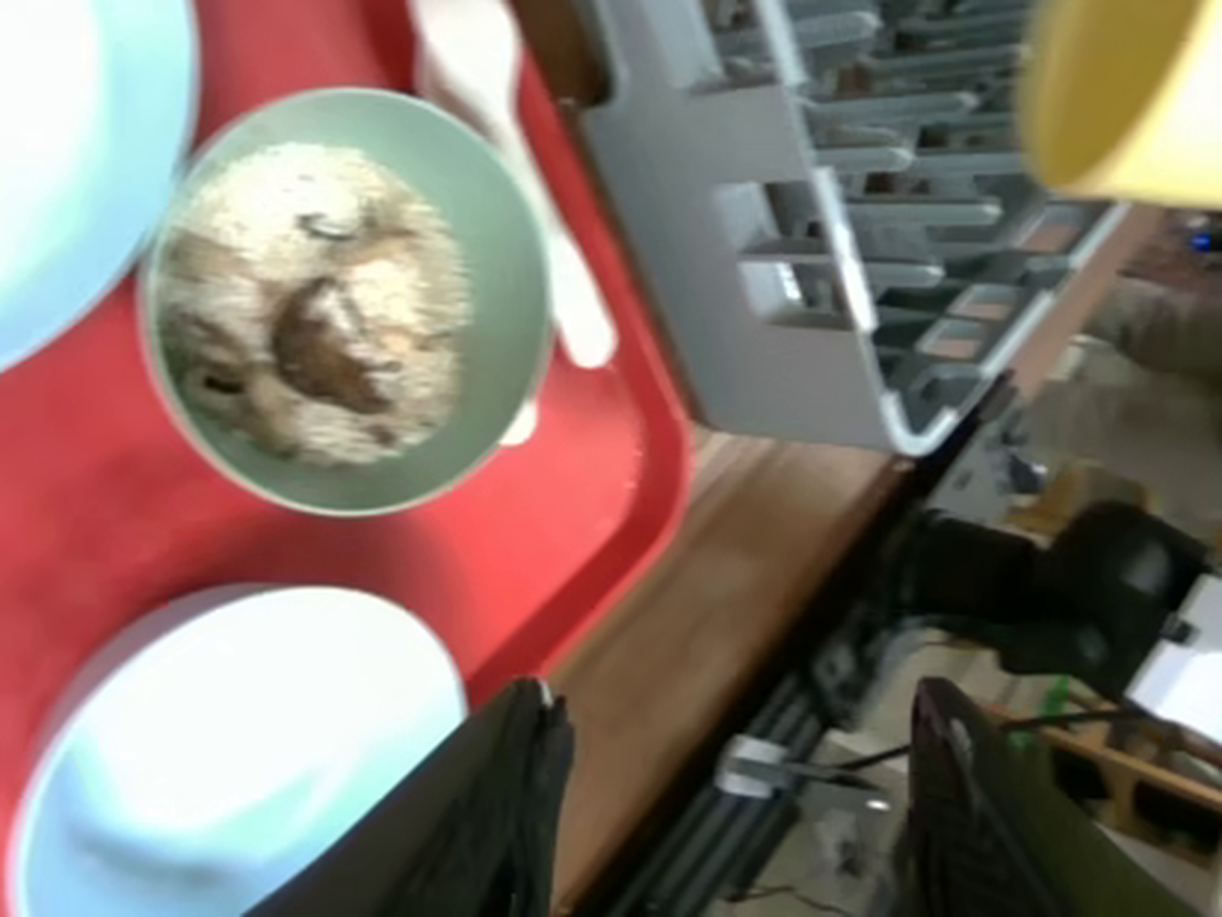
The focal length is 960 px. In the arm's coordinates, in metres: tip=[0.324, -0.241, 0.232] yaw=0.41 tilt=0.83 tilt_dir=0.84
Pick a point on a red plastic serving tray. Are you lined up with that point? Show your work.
Red plastic serving tray: pixel (16, 513)
Where the gripper would land, going straight down: (117, 415)
Gap right in the picture ≈ -0.025 m
Gap up in the picture ≈ -0.023 m
Picture right, in the arm's axes = (cos(yaw), sin(yaw)) = (cos(0.41), sin(0.41)) = (0.917, 0.399)
Picture up, in the arm's axes = (-sin(yaw), cos(yaw)) = (-0.399, 0.917)
Move = gap right × picture right + gap up × picture up = -0.025 × (0.917, 0.399) + (-0.023) × (-0.399, 0.917) = (-0.014, -0.031) m
Goal = tip + move = (0.324, -0.241) + (-0.014, -0.031) = (0.310, -0.272) m
Distance to move = √((-0.014)² + (-0.031)²) = 0.034 m
Lined up (within 0.02 m)? 0.034 ≥ 0.02, so no
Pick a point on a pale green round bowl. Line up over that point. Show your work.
Pale green round bowl: pixel (365, 119)
Where the gripper would land, going straight down: (117, 415)
Gap right in the picture ≈ 0.062 m
Gap up in the picture ≈ 0.084 m
Picture right, in the arm's axes = (cos(yaw), sin(yaw)) = (cos(0.41), sin(0.41)) = (0.917, 0.399)
Picture up, in the arm's axes = (-sin(yaw), cos(yaw)) = (-0.399, 0.917)
Move = gap right × picture right + gap up × picture up = 0.062 × (0.917, 0.399) + 0.084 × (-0.399, 0.917) = (0.023, 0.102) m
Goal = tip + move = (0.324, -0.241) + (0.023, 0.102) = (0.347, -0.139) m
Distance to move = √(0.023² + 0.102²) = 0.105 m
Lined up before moving (within 0.02 m)? 0.105 ≥ 0.02, so no
